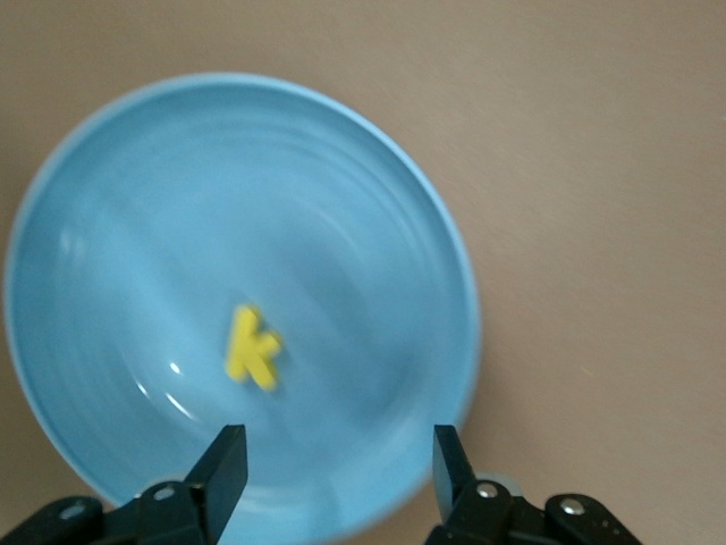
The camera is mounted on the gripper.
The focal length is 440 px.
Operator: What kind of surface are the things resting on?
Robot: A plain tan surface
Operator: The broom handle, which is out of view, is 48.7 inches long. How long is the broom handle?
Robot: The broom handle is 48.7 inches long.
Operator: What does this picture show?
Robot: It shows a yellow letter K in a round blue dish on a tan surface, with a black gripper at the bottom edge.
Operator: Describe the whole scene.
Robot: A round, shiny blue dish sits on a plain tan surface with a yellow letter K inside it. Two black gripper fingers reach in from the bottom edge of the photo. The image is slightly blurry.
Operator: Tell the distance of the fingers tips to the round blue plate at (136, 227).
Robot: About 13.0 cm straight-line.
